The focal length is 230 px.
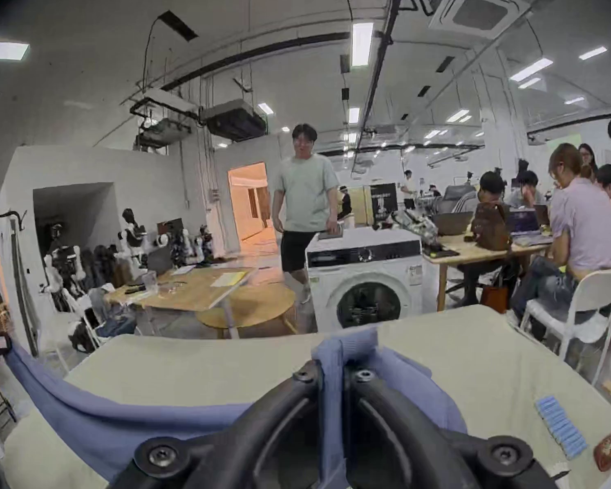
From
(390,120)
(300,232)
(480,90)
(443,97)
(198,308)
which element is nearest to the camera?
(198,308)

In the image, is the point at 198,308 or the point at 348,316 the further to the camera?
the point at 348,316

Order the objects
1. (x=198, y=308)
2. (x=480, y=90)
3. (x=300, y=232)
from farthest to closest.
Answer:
(x=480, y=90)
(x=300, y=232)
(x=198, y=308)

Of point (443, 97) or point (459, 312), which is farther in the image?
point (443, 97)

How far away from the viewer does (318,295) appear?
1.17 meters

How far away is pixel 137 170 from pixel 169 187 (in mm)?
1034

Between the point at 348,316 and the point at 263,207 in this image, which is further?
the point at 263,207

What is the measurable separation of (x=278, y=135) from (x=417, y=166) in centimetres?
457.5

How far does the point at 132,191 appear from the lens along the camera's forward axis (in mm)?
4130

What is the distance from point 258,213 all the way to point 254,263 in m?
1.92

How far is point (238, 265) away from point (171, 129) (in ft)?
11.70

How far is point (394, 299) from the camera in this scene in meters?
1.14

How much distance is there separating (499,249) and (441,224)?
1.362ft

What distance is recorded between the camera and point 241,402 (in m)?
0.55

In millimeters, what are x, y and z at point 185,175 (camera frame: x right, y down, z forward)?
(-3186, -1845, 5512)

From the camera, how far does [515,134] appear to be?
3.82 meters

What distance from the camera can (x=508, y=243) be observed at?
905 millimetres

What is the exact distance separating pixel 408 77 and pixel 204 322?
8.45 metres

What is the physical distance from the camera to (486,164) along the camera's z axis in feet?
15.43

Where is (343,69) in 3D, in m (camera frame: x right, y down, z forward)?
(1.018, -5.422, 5.838)

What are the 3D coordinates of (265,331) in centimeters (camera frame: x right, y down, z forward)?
(-32.2, 66.2, 169.7)

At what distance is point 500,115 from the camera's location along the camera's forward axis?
152.44 inches

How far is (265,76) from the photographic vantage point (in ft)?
18.52
